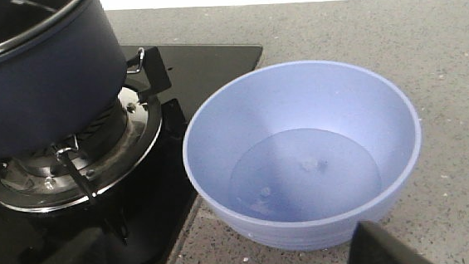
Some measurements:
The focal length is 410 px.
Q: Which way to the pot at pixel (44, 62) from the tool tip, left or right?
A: Left.
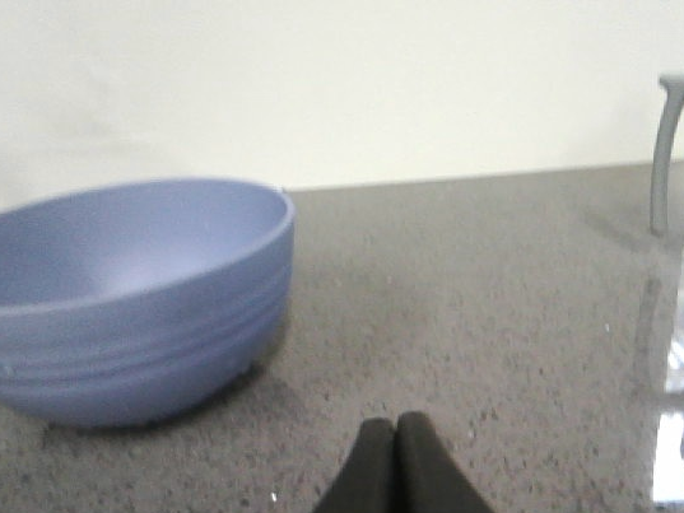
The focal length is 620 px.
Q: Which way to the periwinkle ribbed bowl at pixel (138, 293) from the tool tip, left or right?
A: Left.
